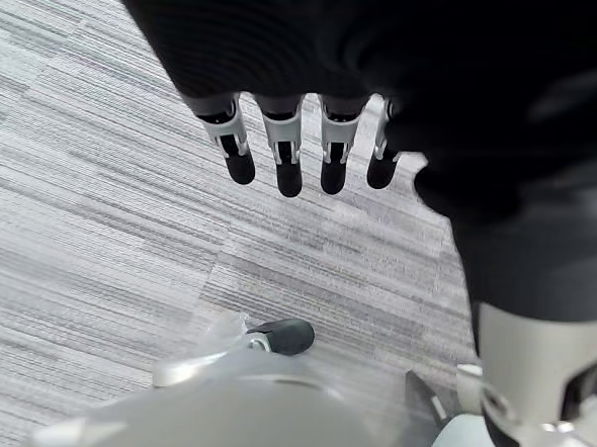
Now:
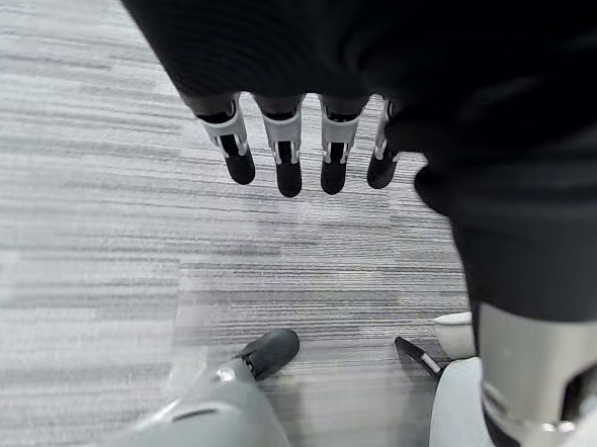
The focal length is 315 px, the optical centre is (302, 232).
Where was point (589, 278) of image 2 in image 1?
on the gripper
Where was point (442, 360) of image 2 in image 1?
[451, 411]
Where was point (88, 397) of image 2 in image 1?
[111, 317]
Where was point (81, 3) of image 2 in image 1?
out of view
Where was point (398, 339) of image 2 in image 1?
[410, 373]
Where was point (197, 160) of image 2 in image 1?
hidden
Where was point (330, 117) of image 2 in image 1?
on the gripper
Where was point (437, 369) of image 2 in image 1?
[444, 416]
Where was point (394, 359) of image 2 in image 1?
[399, 391]
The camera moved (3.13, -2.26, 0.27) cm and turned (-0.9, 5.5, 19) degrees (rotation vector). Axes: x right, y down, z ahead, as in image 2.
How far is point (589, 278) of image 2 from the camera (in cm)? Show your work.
Same point in image 1: it moves with the camera, so can't triangulate
Depth ≈ 5.2 cm
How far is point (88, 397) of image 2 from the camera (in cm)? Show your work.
Same point in image 1: (111, 317)
Lens distortion: small
With the camera's turn undone = (111, 317) rotated by (0.9, -5.5, -19) degrees = (109, 382)
Shift in x = 109 - 88 = 21 px
Pixels from centre = 109 - 302 = -193 px
Depth = (focal length * move right - pixels from centre * move ahead) / shift = (315 * 3.13 - (-193) * 0.27) / 21 = (985.95 - (-52.11)) / 21 = 1038.06 / 21 = 49.4 cm
